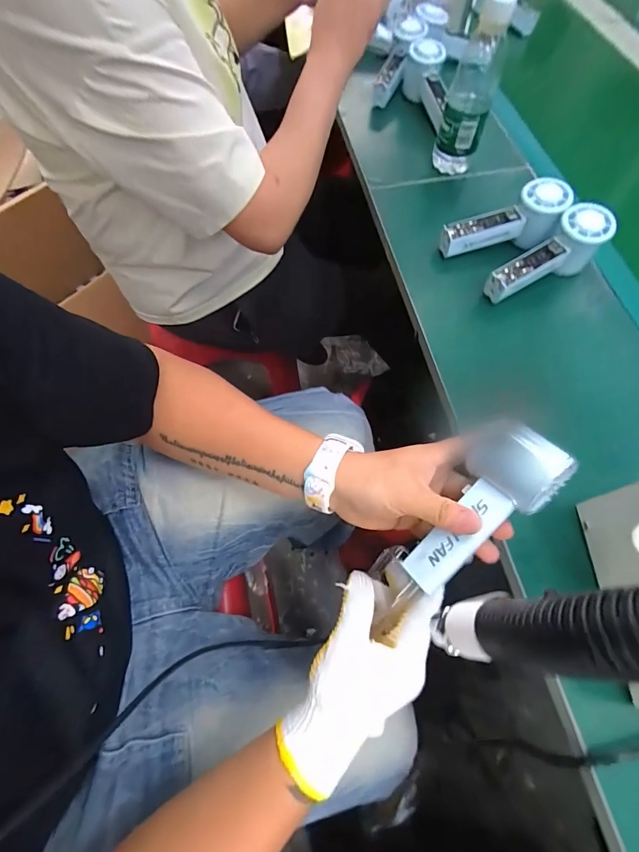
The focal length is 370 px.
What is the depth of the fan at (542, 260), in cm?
44.5
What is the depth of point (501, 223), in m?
0.45
